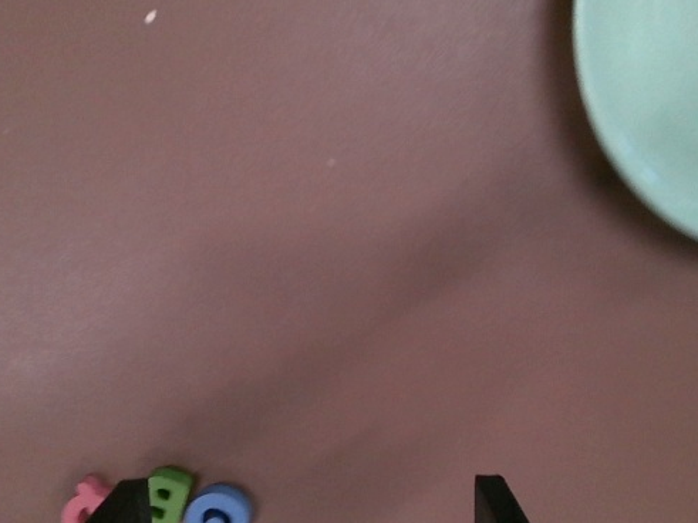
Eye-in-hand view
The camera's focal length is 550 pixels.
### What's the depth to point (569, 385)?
~26.2 centimeters

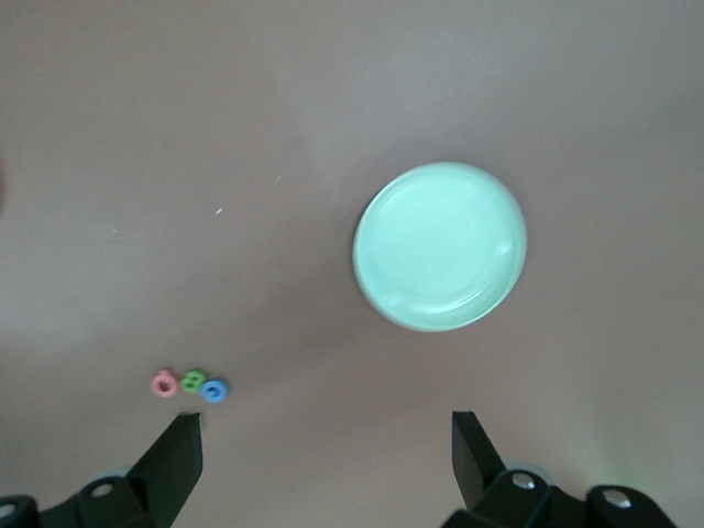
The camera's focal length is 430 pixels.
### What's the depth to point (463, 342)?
~55.2 centimeters

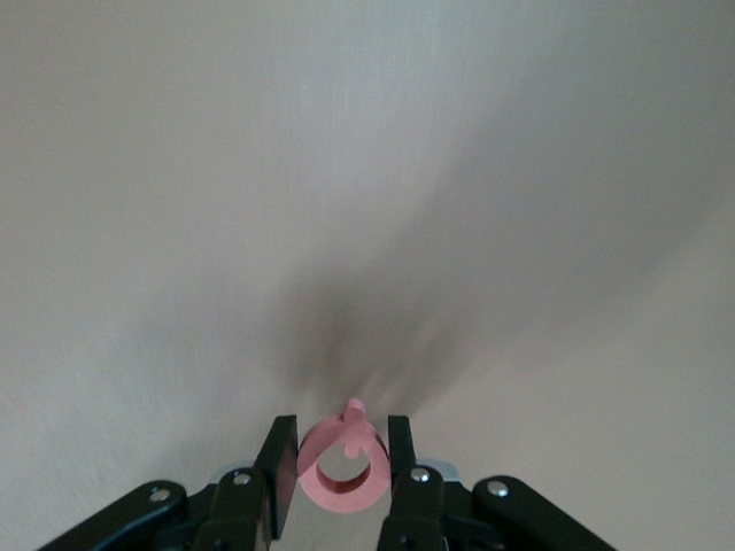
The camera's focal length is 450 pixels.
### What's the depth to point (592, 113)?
~17.5 centimeters

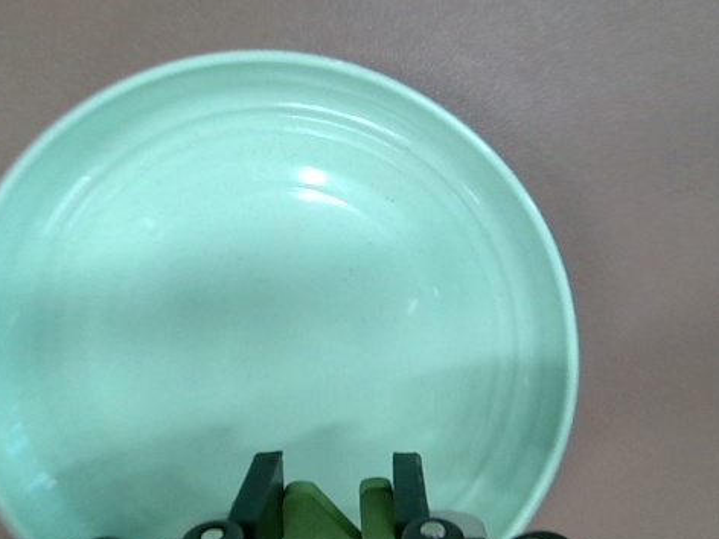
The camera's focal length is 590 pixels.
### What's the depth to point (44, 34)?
~19.7 centimeters

